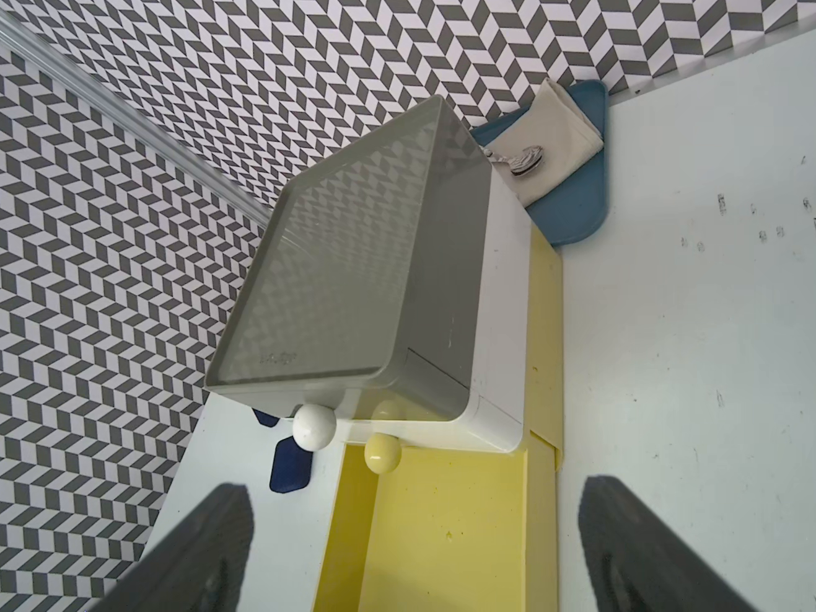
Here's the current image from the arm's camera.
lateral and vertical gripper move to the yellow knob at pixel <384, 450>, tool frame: 4 mm left, 166 mm down.
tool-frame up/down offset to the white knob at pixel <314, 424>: 118 mm down.
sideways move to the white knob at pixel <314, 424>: 47 mm left.
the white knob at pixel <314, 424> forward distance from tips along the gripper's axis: 128 mm.
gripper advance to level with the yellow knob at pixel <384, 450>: 151 mm.
